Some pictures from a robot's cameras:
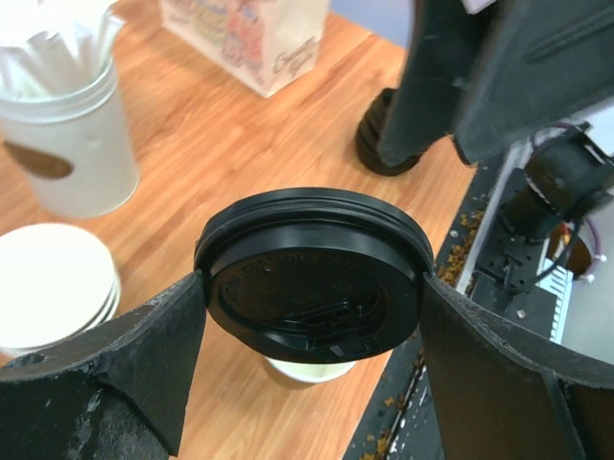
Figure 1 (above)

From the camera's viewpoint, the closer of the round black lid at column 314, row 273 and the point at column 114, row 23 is the round black lid at column 314, row 273.
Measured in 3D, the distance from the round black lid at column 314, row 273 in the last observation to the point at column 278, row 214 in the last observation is 24 mm.
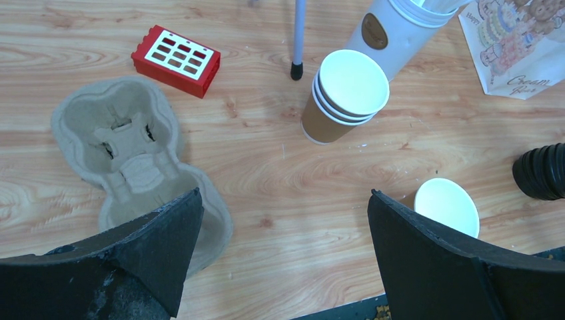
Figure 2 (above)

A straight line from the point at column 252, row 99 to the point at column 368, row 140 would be 192 mm long.
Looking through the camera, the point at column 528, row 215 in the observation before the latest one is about 492 mm away.
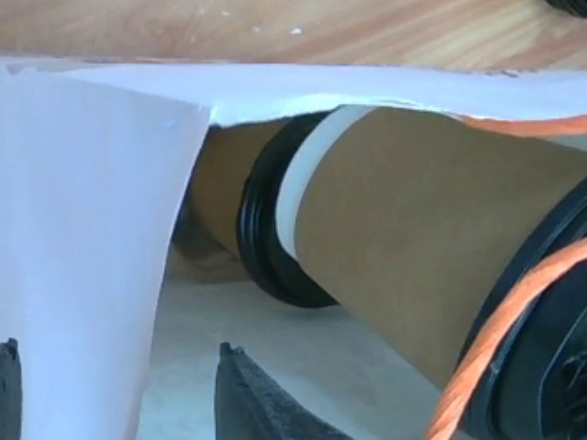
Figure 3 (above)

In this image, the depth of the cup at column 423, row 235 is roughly 216 mm.
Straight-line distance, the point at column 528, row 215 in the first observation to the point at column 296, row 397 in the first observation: 344 mm.
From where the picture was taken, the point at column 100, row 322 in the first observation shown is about 279 mm away.
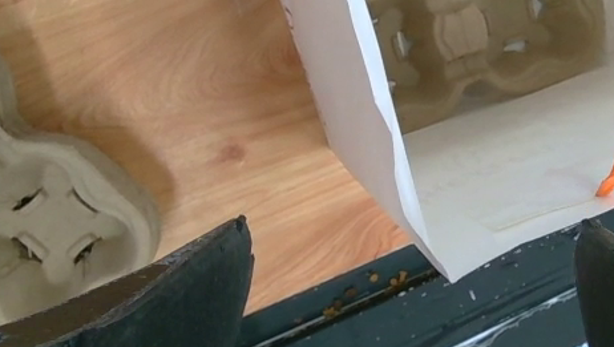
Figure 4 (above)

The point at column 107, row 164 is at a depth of 357 mm.
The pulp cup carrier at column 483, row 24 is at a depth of 382 mm.
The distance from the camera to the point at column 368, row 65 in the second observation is 348 mm.
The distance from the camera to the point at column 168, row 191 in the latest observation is 419 mm.
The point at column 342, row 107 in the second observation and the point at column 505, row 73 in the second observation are 420 mm apart.
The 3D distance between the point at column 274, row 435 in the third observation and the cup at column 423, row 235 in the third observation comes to 126 mm.
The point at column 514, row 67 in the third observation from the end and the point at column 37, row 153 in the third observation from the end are 744 mm apart.
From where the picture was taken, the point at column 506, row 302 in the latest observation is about 462 mm away.
